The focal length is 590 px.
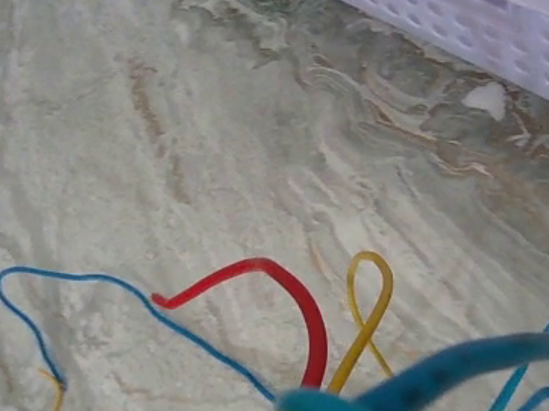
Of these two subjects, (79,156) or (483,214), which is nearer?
(483,214)

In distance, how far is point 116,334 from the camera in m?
0.308

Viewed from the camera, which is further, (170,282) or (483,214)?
(170,282)

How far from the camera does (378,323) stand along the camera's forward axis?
251 millimetres

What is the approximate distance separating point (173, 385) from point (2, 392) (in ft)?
0.351

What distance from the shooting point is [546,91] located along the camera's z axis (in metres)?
0.260

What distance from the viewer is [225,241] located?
30.6 cm

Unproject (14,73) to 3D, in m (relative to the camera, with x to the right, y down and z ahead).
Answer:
(-0.187, -0.095, 0.436)

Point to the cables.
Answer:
(464,363)

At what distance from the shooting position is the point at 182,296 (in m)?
0.302

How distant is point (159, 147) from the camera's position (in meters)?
0.351

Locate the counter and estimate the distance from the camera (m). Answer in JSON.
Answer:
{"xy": [41, 88], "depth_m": 0.417}

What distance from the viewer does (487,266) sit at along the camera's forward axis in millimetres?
249

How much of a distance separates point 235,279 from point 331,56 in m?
0.134

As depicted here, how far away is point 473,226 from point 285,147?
10.7 cm

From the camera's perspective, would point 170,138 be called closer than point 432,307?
No

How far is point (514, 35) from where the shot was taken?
0.778 ft

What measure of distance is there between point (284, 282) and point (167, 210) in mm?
89

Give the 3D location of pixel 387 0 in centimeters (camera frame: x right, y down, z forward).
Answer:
(5.6, -10.1, 29.3)
